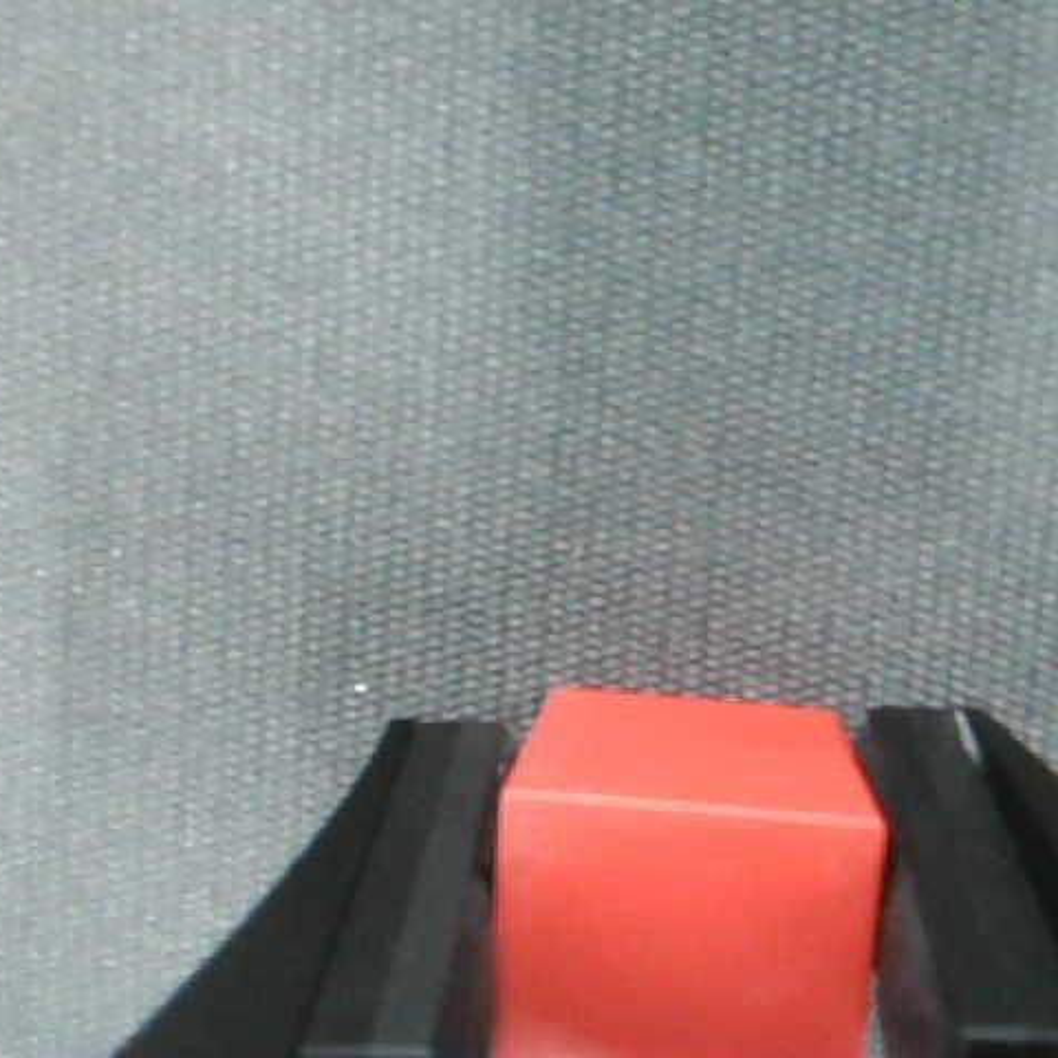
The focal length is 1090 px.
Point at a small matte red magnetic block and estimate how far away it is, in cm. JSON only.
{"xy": [688, 843], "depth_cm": 9.9}
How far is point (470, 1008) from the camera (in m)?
0.086
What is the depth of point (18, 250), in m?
0.136
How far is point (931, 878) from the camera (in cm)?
9.5
